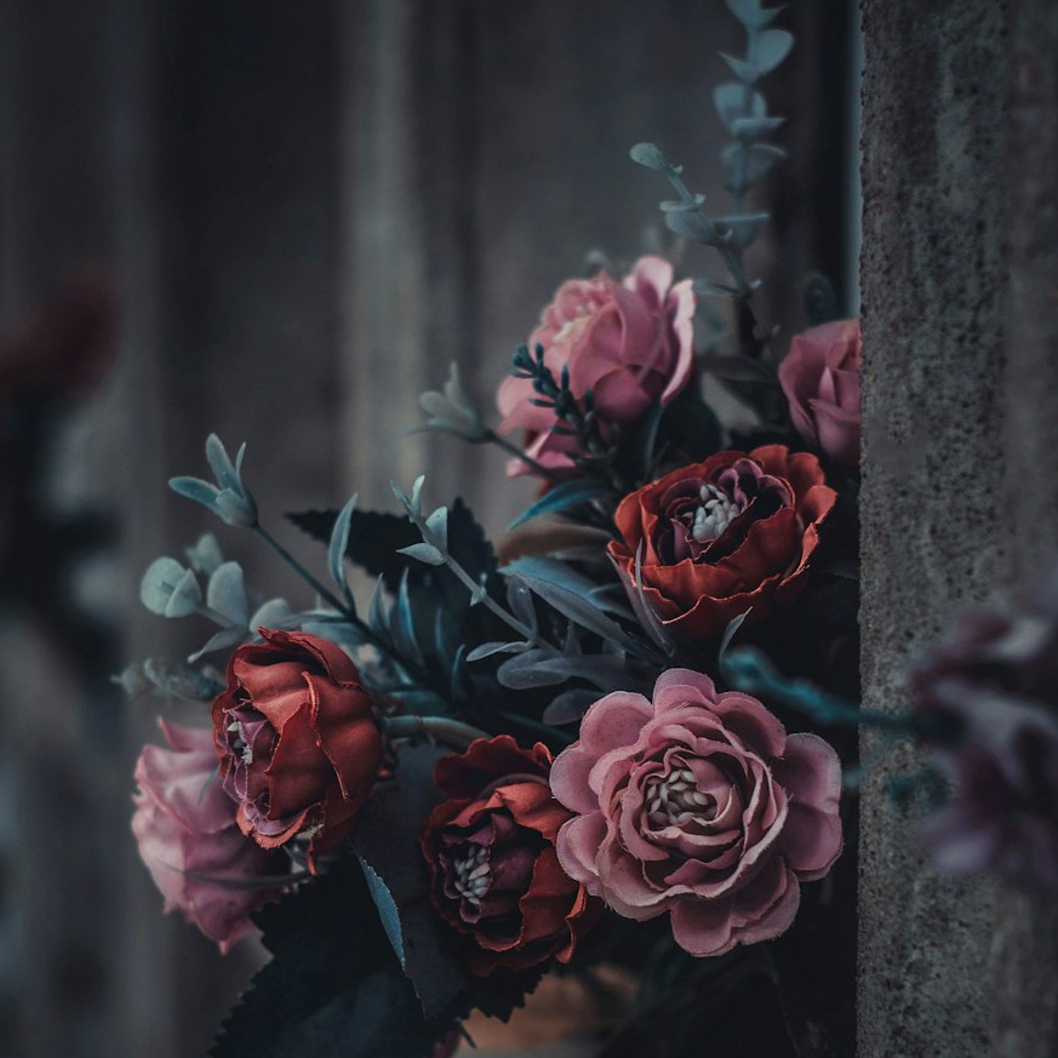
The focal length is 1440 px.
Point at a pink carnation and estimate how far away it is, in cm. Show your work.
Pixel: (697, 811)
Edges: (561, 753), (825, 871)
Size in pixels = √((825 − 561)² + (871 − 753)²) = 289 px
Actual size ≈ 5.1 cm
Depth = focal length × actual size ÷ size in pixels = 1440 × 5.1 ÷ 289 = 25.4 cm
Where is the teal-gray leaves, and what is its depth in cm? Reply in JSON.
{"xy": [742, 132], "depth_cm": 31.2}
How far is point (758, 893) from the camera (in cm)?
25.7
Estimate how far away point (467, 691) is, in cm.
30.4
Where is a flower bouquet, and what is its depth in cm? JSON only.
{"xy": [543, 685], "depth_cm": 29.2}
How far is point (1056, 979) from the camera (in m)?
0.22
